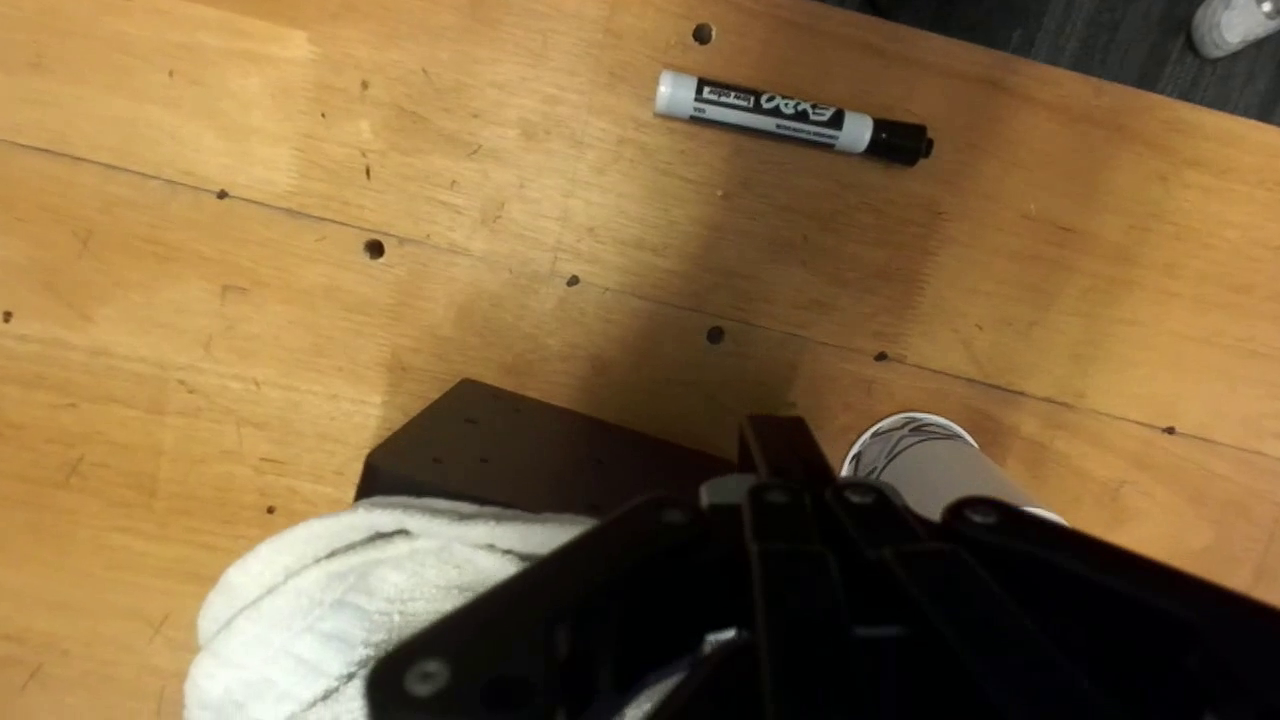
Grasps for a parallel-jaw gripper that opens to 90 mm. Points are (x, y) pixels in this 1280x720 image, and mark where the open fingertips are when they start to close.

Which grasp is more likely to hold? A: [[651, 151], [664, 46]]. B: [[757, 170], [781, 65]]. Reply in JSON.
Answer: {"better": "B", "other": "off_balance"}

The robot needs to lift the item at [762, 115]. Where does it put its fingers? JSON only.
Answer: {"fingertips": [[781, 167], [802, 79]]}

